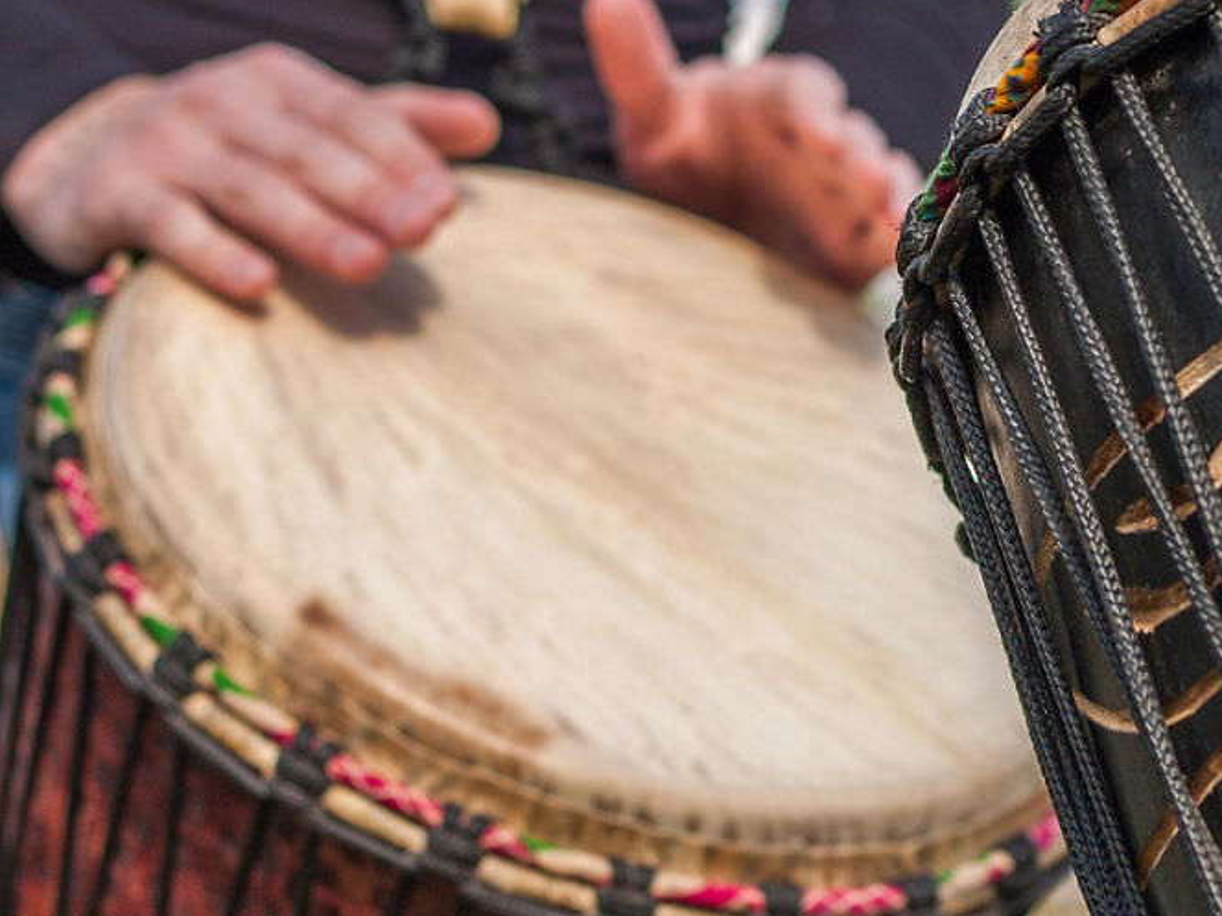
Query: Find the depth of the drum rim at (441, 822). Give it in millimeters. Format: JSON
Result: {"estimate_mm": 920}
Query: I need to know: is pixel (293, 898) over 700 millimetres from the camera? Format: JSON
Result: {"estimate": true}
Query: Check if the colorful woven trim at (437, 815) is closer to camera than pixel (1139, 163). Format: JSON
Result: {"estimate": false}
Query: Any idea how far the colorful woven trim at (437, 815) is from pixel (159, 653)? Give it in millimeters. Format: JSON
Result: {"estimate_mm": 103}
Query: What distance separates pixel (293, 898) from the drum rim at (441, 822)? Give it in millimeters. Format: JSON
Result: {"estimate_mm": 67}
Query: Pick the farther one: pixel (159, 653) or pixel (763, 424). Format: JSON
Result: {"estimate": "pixel (763, 424)"}
